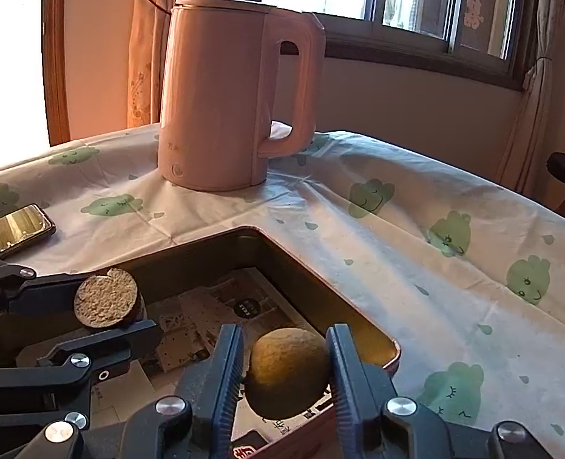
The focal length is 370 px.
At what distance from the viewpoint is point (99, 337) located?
130mm

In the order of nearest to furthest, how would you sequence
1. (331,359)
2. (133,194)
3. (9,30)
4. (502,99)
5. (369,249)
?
(331,359)
(369,249)
(133,194)
(9,30)
(502,99)

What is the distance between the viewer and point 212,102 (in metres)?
0.373

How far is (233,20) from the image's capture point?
0.328 metres

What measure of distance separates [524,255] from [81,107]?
1089 mm

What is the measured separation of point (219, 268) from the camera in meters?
0.280

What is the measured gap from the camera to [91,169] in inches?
16.11

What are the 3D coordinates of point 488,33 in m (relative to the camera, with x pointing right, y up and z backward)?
(1.161, 1.111, -1.656)

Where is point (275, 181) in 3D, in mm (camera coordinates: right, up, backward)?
(-8, 58, -449)

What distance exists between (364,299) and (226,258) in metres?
0.111

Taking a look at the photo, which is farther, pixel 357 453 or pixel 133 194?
pixel 133 194

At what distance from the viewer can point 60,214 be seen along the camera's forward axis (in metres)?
0.347

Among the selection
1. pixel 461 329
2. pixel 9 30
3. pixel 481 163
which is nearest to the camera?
pixel 461 329

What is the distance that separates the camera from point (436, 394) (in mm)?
206

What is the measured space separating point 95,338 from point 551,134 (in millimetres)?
2609

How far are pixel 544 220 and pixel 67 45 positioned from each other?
1.115 meters

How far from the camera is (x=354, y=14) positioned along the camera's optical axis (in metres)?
1.276

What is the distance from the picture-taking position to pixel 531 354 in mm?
236

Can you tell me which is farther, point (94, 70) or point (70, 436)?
point (94, 70)

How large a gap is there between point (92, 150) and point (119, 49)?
2.082 ft

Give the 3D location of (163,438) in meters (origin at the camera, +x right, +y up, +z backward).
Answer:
(-0.024, -0.043, -0.065)

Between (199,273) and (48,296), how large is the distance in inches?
5.23

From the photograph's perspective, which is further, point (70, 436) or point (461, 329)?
point (461, 329)
